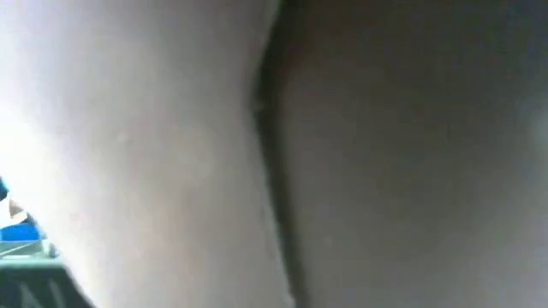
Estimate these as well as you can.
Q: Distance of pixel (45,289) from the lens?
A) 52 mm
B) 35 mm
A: B) 35 mm
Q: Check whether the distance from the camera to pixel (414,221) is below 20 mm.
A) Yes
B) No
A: B) No
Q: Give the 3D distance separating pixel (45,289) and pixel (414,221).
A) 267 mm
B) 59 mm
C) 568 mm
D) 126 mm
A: B) 59 mm
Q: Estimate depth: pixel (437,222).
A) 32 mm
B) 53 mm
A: B) 53 mm
